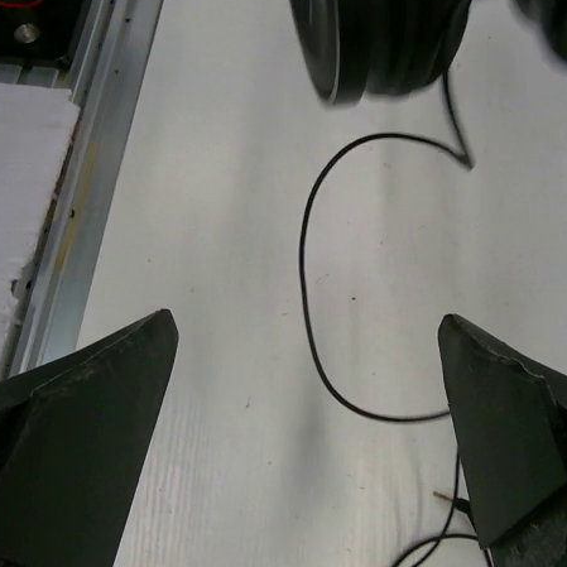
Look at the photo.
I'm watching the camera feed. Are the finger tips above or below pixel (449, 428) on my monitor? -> above
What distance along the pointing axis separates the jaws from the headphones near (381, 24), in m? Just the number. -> 0.035
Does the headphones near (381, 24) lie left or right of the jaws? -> right
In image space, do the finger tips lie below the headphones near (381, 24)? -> yes
